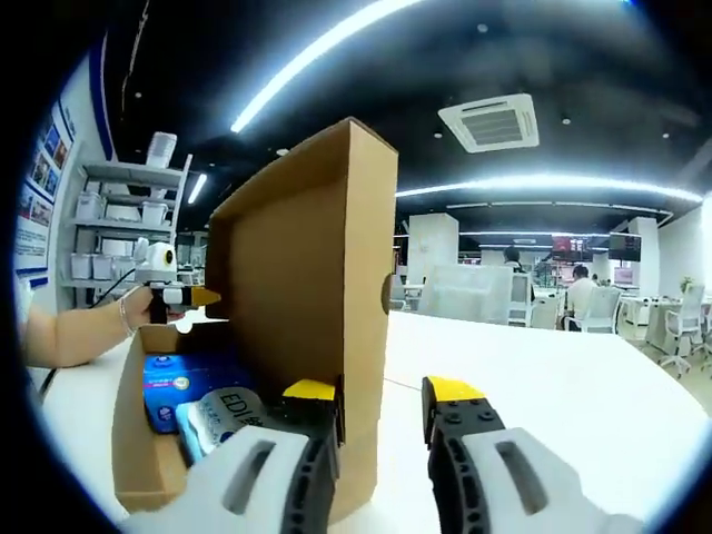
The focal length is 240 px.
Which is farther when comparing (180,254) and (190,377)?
(180,254)

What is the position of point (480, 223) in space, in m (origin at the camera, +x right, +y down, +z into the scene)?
(2.589, -1.189, 5.339)

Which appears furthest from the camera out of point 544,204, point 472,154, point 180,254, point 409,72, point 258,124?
point 180,254

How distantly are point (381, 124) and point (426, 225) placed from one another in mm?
3375

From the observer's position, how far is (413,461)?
165 millimetres

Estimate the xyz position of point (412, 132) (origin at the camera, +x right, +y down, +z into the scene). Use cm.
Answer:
(43.5, -165.9, 244.1)

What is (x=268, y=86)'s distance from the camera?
1497 millimetres

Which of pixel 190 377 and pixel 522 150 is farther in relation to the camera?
pixel 522 150

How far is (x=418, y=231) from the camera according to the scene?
17.915 ft

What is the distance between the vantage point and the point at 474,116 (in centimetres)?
174.9

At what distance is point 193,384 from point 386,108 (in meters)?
2.65

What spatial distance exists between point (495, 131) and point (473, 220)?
3.72 meters

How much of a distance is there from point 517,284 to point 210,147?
435.7cm

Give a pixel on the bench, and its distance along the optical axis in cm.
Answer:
(556, 378), 29.5 cm

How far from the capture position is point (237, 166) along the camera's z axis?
3.17m

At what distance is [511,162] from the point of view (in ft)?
8.61

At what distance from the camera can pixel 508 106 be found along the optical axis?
145.7 cm

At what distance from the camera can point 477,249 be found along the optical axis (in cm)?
554.6
